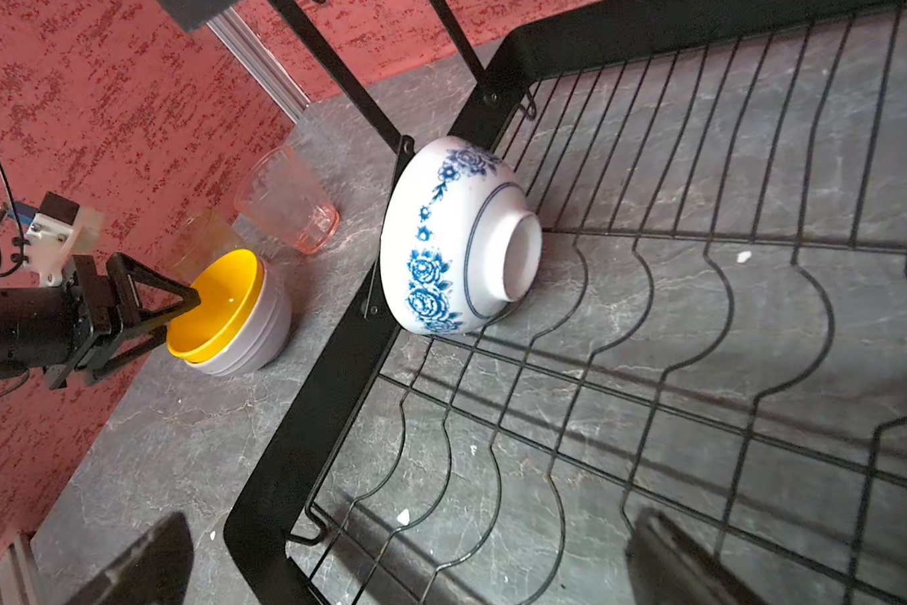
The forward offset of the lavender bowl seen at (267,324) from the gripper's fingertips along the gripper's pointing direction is 28.8 centimetres.
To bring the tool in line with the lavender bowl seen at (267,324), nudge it left.
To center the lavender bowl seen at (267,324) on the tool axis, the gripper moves 11.9 centimetres left and 12.6 centimetres down.
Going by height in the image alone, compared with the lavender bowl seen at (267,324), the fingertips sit lower.
